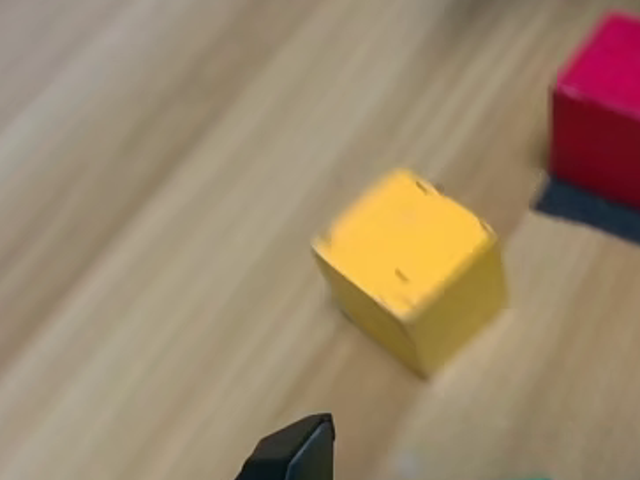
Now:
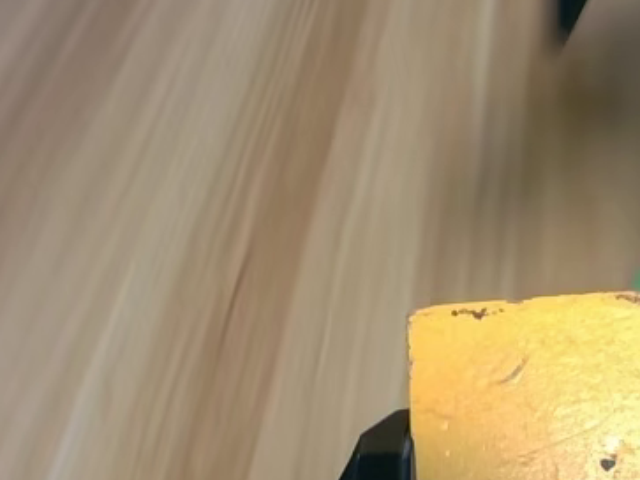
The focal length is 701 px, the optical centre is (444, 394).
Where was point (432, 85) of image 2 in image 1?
out of view
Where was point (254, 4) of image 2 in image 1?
out of view
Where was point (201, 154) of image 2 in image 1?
out of view
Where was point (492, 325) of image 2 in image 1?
moved
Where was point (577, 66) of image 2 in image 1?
out of view
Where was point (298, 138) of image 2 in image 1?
out of view
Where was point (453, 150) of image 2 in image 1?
out of view
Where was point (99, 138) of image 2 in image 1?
out of view
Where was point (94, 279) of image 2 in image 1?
out of view
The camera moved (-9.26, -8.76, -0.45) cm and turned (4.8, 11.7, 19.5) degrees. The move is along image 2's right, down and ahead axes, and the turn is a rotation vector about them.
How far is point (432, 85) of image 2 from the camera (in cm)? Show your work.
Match in image 1: out of view, so can't triangulate
Depth ≈ 36.2 cm
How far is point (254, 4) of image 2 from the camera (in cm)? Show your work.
Match in image 1: out of view, so can't triangulate
Depth ≈ 40.5 cm
